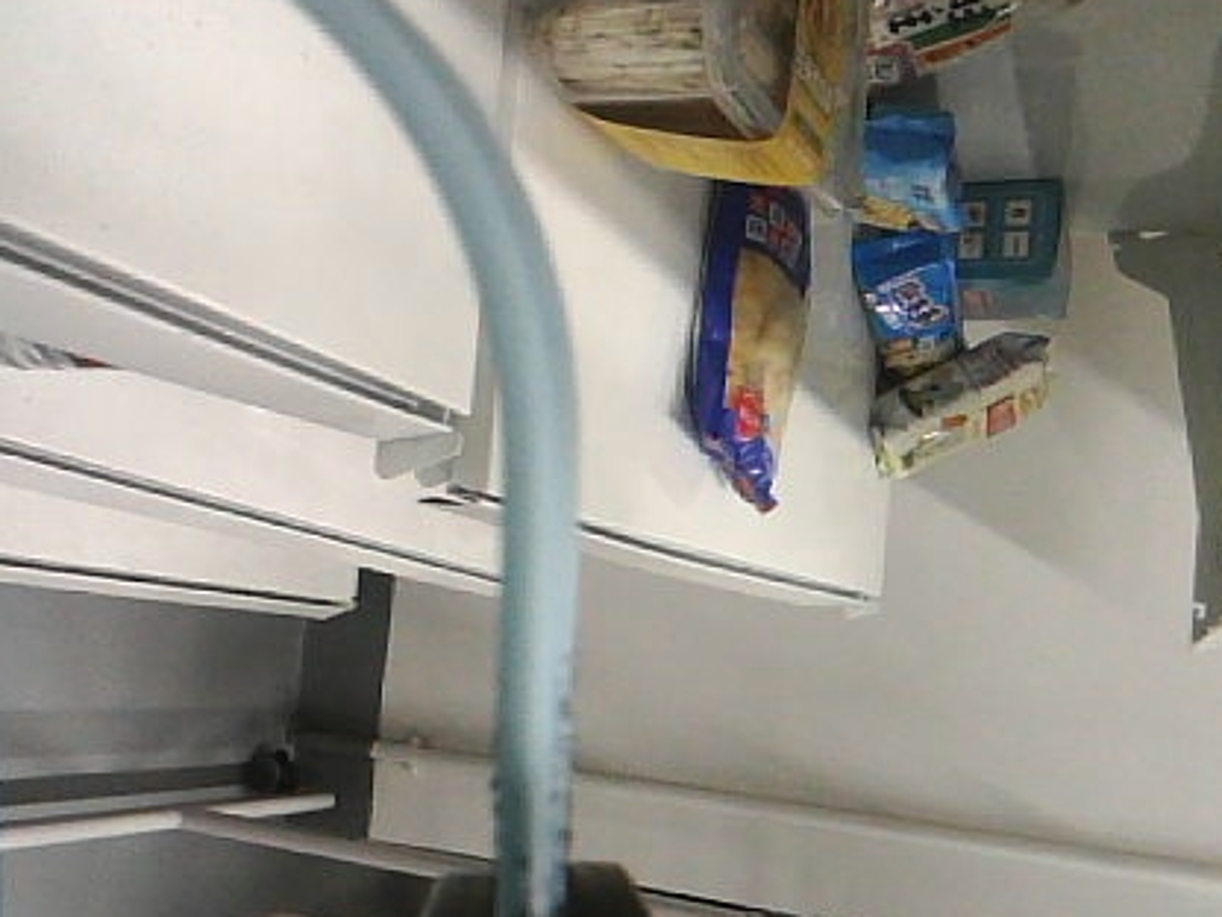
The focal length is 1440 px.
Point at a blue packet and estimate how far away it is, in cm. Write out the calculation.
Pixel: (906, 271)
Edge pixels: (864, 306), (955, 300)
Apparent size = √((955 - 864)² + (306 - 300)²) = 91 px
Actual size ≈ 7.4 cm
Depth = focal length × actual size / apparent size = 1440 × 7.4 / 91 = 117.1 cm
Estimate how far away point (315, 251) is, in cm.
45.3
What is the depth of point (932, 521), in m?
1.49
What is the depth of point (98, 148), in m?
0.36
